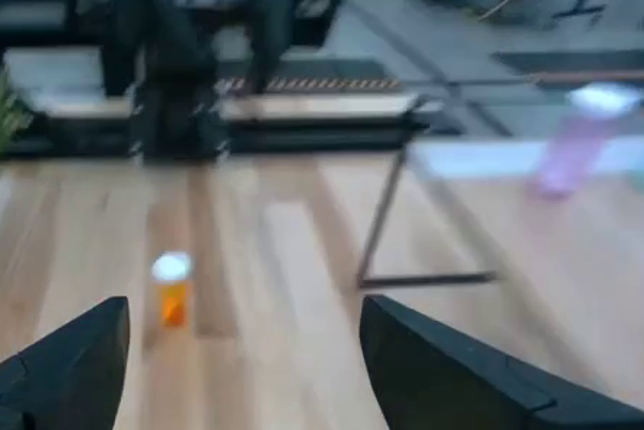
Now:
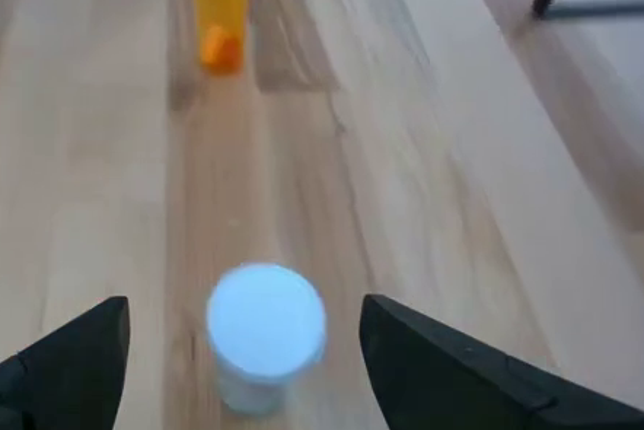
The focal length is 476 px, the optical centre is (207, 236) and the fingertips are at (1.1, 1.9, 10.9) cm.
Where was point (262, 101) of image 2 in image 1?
[197, 343]
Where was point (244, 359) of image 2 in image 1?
out of view
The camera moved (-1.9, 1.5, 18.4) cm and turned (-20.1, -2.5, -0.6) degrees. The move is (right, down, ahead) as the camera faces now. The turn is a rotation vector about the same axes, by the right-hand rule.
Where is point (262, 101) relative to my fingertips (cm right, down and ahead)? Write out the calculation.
Same point in image 1: (197, 343)
Lens distortion: small
Without the rotation = (197, 343) rotated by (20.1, 2.5, 0.6) degrees = (218, 174)
Parallax in y = 174 − 101 = 73 px
Pixels from centre = 174 − 236 = -62 px
Depth = (focal length × move down − pixels from centre × move ahead) ÷ parallax = (476 × 1.5 − (-62) × 18.4) ÷ 73 = (714 − (-1140.8)) ÷ 73 = 1854.8 ÷ 73 = 25.4 cm
Right of the camera = (x − centre x) × depth ÷ focal length = (262 − 207) × 25.4 ÷ 476 = 2.9 cm
Down from the camera = (y − centre y) × depth ÷ focal length = (101 − 236) × 25.4 ÷ 476 = -7.2 cm
From the fingertips = (right, down, depth) − fingertips = (2.9, -7.2, 25.4) − (1.1, 1.9, 10.9) = (1.8, -9.1, 14.5) cm
Between the fingers? no
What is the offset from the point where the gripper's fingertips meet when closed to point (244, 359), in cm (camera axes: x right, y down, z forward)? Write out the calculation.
Same point in image 1: out of view, so can't triangulate
Depth ≈ 10.0 cm
Right of the camera = (x − centre x) × depth ÷ focal length = (244 − 207) × 10.0 ÷ 476 = 0.8 cm
Down from the camera = (y − centre y) × depth ÷ focal length = (359 − 236) × 10.0 ÷ 476 = 2.6 cm
From the fingertips = (right, down, depth) − fingertips = (0.8, 2.6, 10.0) − (1.1, 1.9, 10.9) = (-0.3, 0.7, -0.9) cm
Between the fingers? yes
